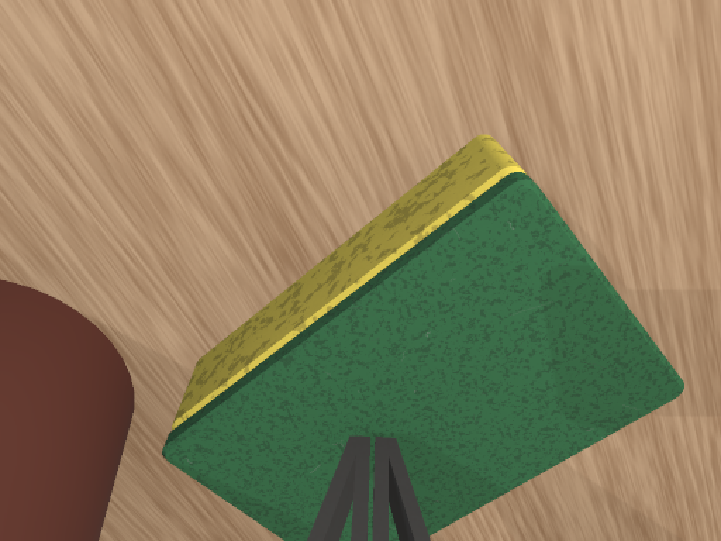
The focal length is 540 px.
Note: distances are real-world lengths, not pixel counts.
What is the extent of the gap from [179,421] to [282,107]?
0.068 m

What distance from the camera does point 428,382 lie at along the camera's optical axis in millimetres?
101

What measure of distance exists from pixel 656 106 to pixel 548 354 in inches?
2.19

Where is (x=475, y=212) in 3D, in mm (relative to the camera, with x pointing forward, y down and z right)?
(87, -9, 18)

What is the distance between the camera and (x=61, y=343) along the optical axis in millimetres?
117

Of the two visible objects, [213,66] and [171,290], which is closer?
[213,66]

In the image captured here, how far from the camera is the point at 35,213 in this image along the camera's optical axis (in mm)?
117

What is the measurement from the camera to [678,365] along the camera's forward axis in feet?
0.461

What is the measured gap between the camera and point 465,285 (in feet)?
0.301

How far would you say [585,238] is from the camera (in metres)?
0.123

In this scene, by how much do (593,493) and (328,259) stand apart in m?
0.112

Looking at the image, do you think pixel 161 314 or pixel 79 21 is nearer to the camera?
pixel 79 21

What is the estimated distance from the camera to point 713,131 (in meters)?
0.112

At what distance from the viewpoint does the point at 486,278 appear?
0.091 metres

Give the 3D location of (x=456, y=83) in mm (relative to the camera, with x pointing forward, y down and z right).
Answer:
(107, -37, 19)

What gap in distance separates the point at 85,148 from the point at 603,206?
110mm
